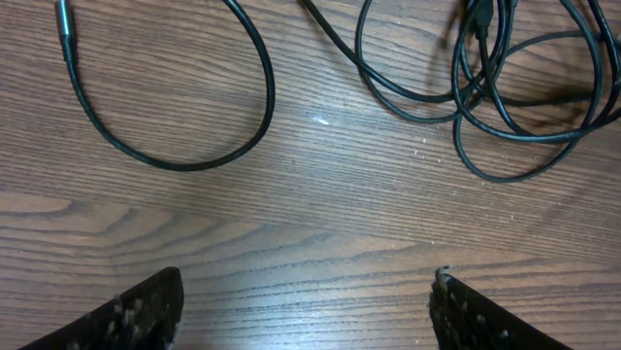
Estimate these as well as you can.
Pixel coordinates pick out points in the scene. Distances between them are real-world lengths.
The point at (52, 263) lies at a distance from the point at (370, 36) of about 277 mm.
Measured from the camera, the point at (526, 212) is 253 mm away.
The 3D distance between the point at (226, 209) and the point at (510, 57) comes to 242 mm.
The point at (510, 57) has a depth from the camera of 238 mm.
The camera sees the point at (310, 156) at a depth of 230 mm.
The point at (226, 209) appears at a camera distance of 228 mm.
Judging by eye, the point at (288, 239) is 235 mm from the camera.
